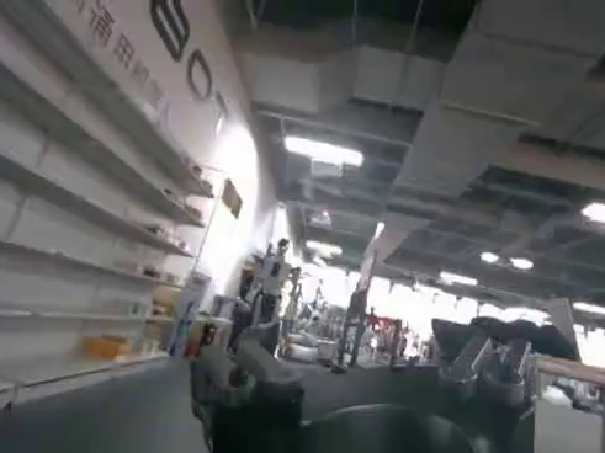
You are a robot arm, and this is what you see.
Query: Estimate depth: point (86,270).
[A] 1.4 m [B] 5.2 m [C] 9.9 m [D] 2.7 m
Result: [D] 2.7 m
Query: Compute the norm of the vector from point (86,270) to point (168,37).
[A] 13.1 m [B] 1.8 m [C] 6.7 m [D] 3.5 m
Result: [B] 1.8 m
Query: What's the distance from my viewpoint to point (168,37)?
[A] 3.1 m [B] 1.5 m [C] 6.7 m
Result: [A] 3.1 m
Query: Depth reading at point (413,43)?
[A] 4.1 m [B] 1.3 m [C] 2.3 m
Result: [A] 4.1 m
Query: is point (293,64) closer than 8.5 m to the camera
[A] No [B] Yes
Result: [B] Yes
